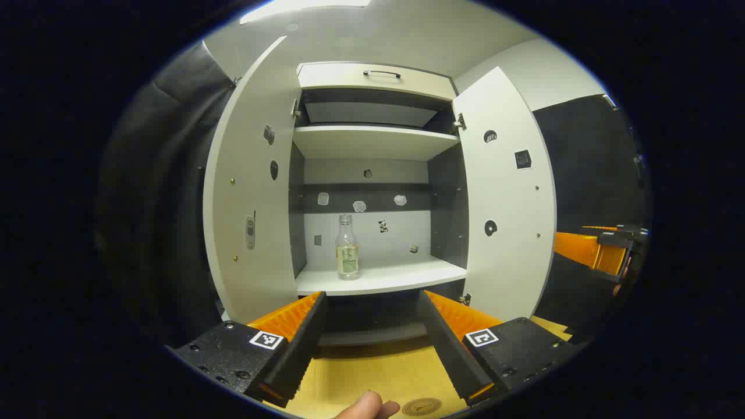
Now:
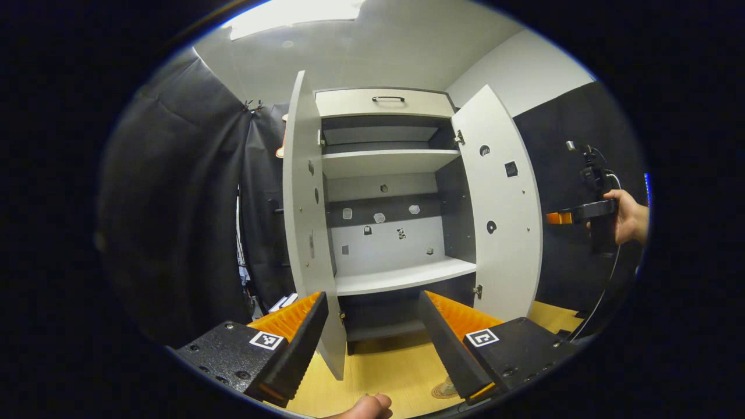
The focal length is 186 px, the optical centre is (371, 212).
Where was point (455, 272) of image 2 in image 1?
[441, 276]
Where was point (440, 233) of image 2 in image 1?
[428, 230]
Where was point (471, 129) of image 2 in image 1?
[475, 112]
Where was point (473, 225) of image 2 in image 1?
[468, 223]
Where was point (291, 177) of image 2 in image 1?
[224, 137]
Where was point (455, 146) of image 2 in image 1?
[454, 132]
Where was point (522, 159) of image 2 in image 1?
[538, 148]
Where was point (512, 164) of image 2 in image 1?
[524, 153]
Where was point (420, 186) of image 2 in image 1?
[409, 175]
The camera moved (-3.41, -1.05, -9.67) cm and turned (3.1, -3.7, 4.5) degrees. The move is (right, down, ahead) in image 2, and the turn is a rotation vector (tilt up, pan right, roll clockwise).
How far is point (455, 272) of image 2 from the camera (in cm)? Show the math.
In image 1: (441, 276)
Lens distortion: too large to triangulate
Estimated depth ≈ 51.9 cm
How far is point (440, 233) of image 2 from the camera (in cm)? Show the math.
In image 1: (428, 230)
Lens distortion: small
Without the rotation = (428, 230) rotated by (-3.1, 3.7, -4.5) degrees = (444, 236)
Parallax in x = 444 - 440 = 4 px, too small to triangulate
Estimated depth ≈ 78.4 cm
